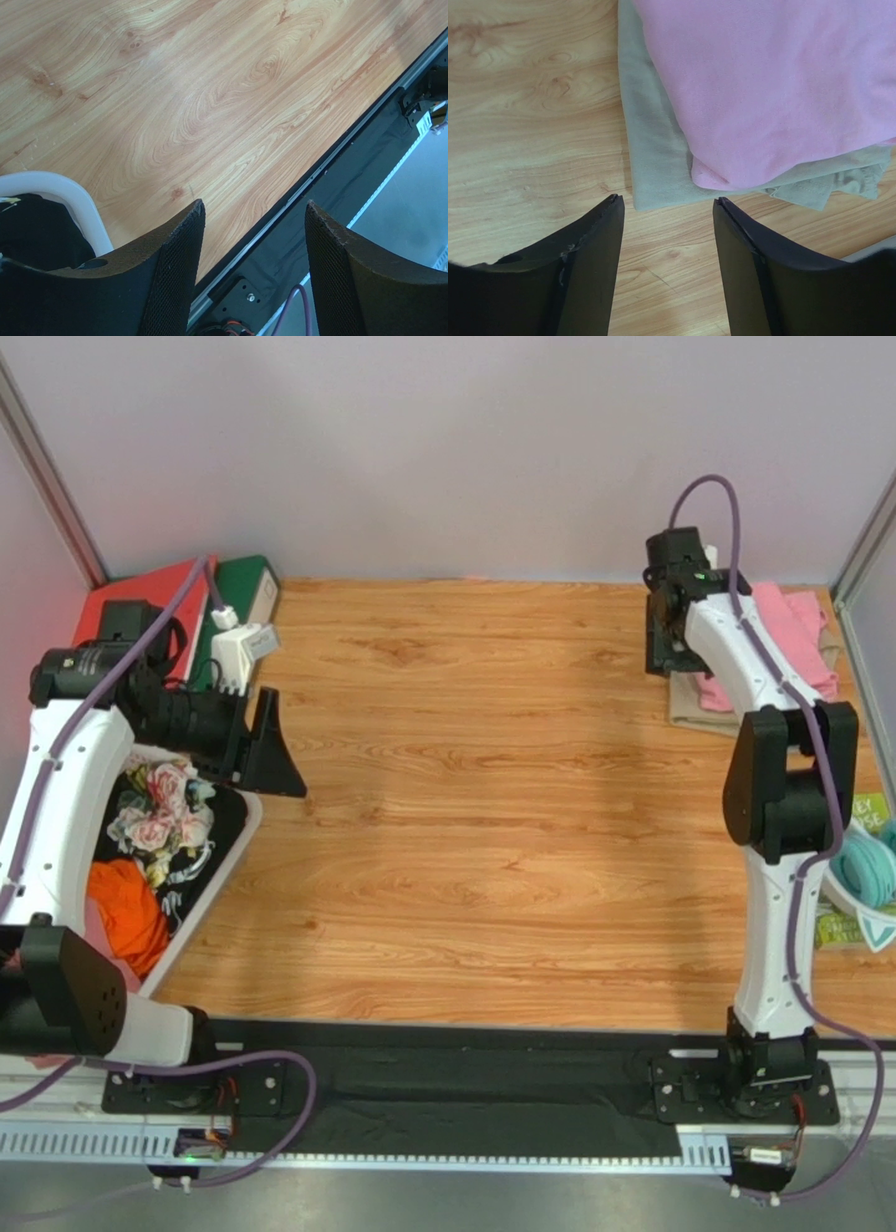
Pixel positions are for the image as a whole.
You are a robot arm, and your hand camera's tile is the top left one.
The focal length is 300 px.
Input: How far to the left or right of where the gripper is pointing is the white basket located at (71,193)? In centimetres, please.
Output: 12.6 centimetres to the left.
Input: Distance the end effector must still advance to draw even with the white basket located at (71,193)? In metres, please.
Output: 0.039 metres.
